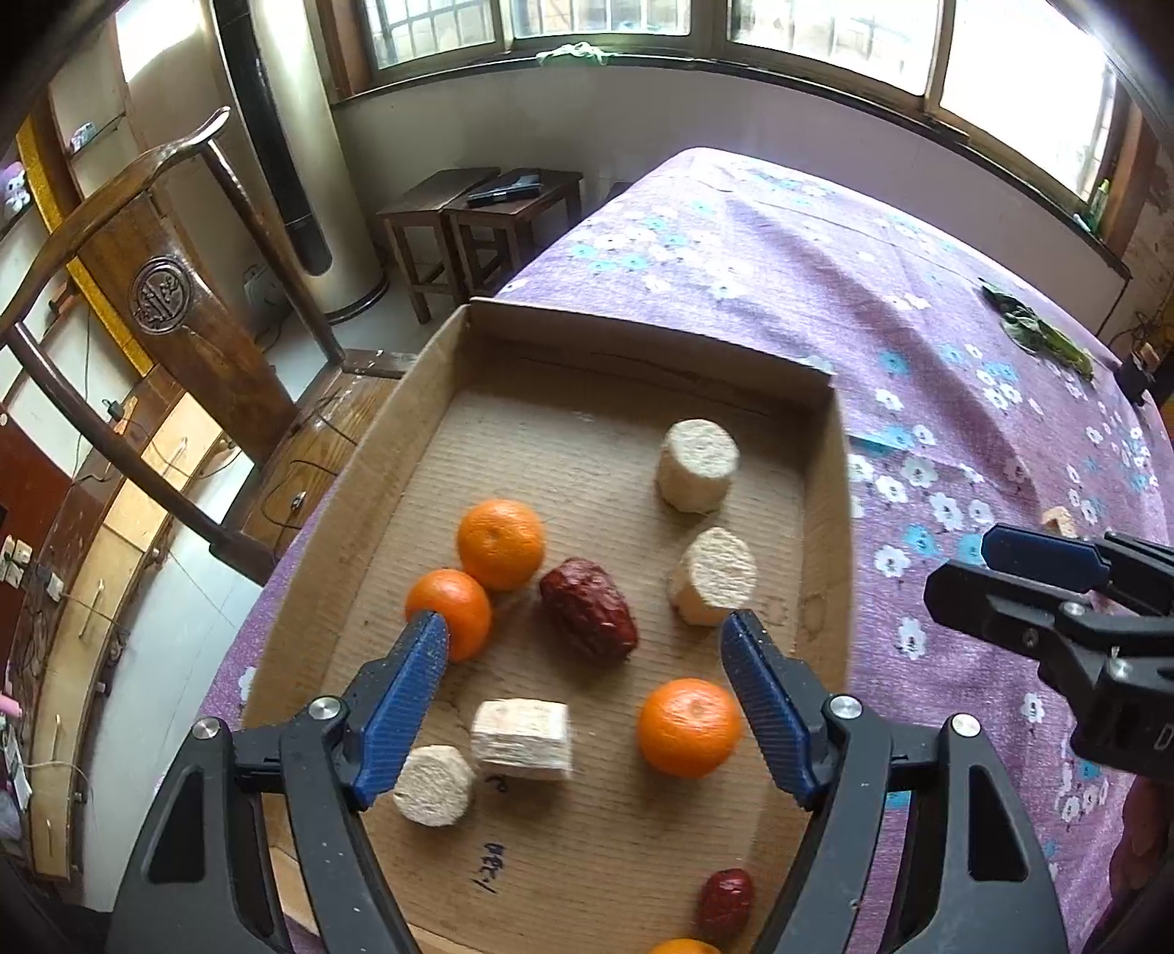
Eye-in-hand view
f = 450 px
Sanity check: how long is the red date @ <588, 607> really?
4.2 centimeters
When you look at this photo, can you tell me which of the two, the cardboard box or the orange @ <690, 723>, is positioned farther away from the camera that took it?
the cardboard box
Estimate, in the real 3D scene, the distance from the orange @ <690, 723> to the tangerine @ <454, 594>.
9.2 centimeters
How wide must the gripper open to fit around the red date @ <588, 607>?
2.5 centimeters
